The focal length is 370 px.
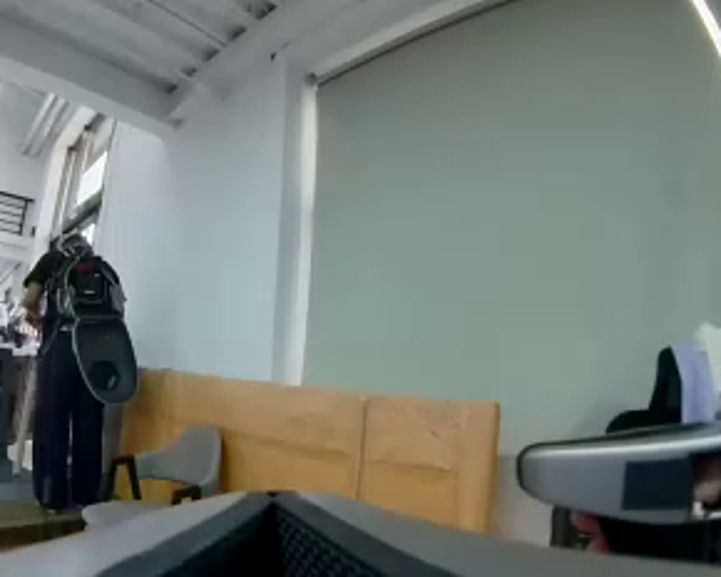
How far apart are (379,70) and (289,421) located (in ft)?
5.207

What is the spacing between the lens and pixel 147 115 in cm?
207.6

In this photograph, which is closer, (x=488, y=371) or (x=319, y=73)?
(x=488, y=371)

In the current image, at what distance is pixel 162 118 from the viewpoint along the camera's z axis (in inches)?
85.38

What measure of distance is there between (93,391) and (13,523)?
0.781m

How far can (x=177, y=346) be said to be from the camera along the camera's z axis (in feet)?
5.938

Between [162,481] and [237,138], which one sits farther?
[237,138]

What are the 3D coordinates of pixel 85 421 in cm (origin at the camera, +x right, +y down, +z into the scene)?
(-135.3, 68.5, 149.0)

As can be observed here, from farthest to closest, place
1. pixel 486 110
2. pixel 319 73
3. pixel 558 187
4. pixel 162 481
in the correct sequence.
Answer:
pixel 319 73, pixel 162 481, pixel 486 110, pixel 558 187

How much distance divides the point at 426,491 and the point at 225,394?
3.021 feet

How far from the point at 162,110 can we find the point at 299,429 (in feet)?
7.335

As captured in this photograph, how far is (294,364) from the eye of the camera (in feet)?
5.082

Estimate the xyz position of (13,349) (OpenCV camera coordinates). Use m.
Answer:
(-2.170, 0.386, 1.718)

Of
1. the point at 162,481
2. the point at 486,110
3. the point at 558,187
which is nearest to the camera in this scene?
the point at 558,187

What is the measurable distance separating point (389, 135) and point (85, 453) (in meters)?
2.126

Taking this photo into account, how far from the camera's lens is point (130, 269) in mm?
2275

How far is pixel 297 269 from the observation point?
1.623 m

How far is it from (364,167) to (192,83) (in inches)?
54.60

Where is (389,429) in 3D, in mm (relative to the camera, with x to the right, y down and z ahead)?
(98, 429, 1131)

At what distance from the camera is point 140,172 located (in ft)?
8.073

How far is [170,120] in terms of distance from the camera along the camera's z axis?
221.3cm

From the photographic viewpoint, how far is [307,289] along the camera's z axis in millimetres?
1648

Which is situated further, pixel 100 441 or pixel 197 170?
pixel 197 170
